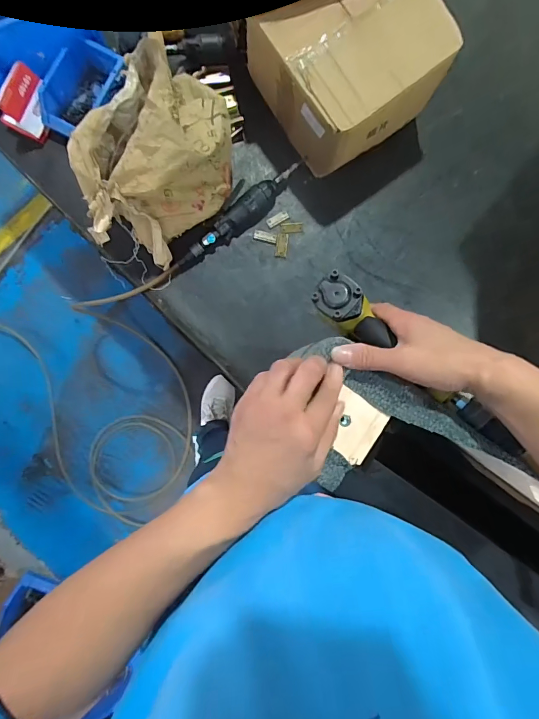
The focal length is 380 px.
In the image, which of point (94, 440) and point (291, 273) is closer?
point (291, 273)

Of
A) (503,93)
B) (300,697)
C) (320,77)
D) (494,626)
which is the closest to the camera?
(300,697)

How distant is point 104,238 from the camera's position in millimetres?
725

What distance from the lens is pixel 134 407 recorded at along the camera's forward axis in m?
1.29

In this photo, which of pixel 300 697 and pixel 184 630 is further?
pixel 184 630

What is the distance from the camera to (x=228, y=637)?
0.24 meters

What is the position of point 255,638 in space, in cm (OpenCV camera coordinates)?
(-0.8, 16.4, 22.6)

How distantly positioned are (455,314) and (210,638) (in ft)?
2.74

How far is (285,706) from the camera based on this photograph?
182mm

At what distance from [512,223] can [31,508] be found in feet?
5.15

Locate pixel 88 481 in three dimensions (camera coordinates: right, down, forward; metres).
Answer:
(-0.592, 0.398, 1.256)

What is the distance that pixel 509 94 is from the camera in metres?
0.87

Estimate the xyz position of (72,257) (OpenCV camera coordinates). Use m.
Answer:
(-0.660, -0.343, 1.291)

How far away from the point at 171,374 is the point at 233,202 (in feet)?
2.12

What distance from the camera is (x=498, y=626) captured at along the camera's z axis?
0.772 ft

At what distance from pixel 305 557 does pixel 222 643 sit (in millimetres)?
77

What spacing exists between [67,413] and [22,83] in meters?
0.91

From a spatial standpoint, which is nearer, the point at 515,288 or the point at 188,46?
the point at 188,46

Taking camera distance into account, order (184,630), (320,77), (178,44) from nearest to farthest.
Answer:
(184,630) < (320,77) < (178,44)

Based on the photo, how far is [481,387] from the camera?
31.7 cm

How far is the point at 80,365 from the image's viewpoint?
51.01 inches

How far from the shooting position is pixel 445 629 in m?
0.22

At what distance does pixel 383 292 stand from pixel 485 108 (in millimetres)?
472
